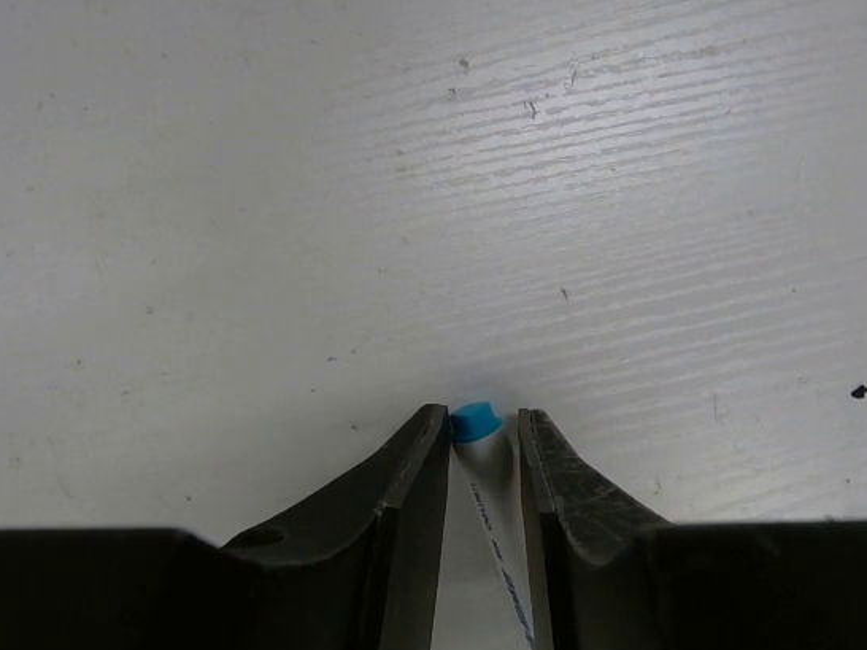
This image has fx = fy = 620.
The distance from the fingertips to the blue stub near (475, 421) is 0.1 inches.
